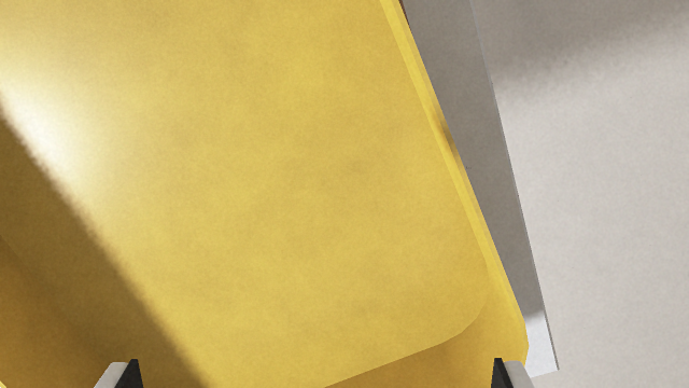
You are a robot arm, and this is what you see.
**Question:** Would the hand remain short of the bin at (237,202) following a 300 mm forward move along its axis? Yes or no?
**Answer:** no

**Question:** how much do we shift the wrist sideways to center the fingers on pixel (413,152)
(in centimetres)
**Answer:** right 4.6 cm

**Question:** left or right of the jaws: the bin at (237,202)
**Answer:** left

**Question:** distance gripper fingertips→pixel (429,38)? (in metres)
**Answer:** 0.188 m

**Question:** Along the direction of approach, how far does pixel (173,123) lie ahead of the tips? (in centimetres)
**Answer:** 15.6 cm

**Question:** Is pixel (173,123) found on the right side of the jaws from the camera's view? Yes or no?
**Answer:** no

